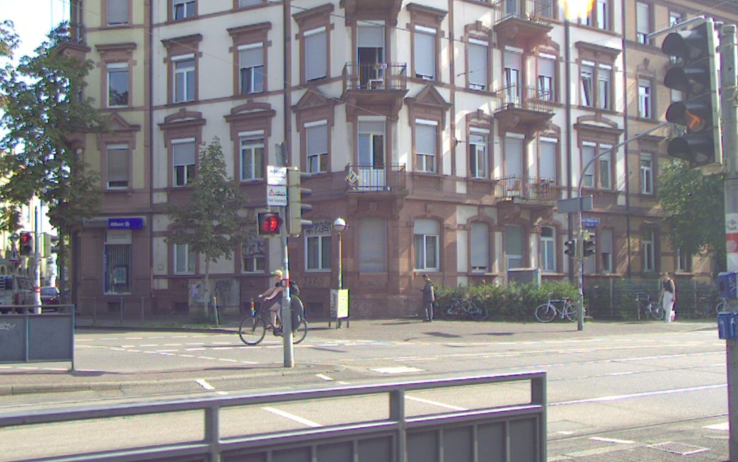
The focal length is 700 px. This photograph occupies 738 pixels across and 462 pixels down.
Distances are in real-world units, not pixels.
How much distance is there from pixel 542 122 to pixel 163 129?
55.3 ft

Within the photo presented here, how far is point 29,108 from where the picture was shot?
2691 cm

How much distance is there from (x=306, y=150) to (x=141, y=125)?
8.08 meters

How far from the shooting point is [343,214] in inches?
1059

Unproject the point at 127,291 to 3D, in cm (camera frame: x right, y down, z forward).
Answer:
(-1076, 257, 2999)

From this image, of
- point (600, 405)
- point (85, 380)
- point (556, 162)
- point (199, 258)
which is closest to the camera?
point (600, 405)

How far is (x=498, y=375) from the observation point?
10.5 metres

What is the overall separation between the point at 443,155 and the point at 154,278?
1349 centimetres

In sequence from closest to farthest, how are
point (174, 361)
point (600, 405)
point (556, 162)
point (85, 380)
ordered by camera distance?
1. point (600, 405)
2. point (85, 380)
3. point (174, 361)
4. point (556, 162)

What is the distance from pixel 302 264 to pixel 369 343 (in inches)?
499

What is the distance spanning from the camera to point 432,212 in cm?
2848

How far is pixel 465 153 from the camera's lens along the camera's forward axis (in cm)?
3220

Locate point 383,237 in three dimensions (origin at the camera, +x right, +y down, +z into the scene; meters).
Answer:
(0.50, 0.26, 27.17)

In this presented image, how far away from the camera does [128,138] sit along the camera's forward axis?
3053 centimetres

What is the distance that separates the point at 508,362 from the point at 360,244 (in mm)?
15286

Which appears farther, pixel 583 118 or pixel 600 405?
pixel 583 118

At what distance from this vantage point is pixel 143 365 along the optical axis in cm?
1078

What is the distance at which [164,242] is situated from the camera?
3010 cm

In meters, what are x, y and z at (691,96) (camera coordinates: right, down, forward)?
(2.48, -1.00, 5.84)

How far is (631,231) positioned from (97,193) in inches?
985

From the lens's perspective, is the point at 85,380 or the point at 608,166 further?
the point at 608,166

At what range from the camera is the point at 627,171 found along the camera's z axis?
35.6 meters

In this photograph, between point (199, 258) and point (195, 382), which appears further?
point (199, 258)
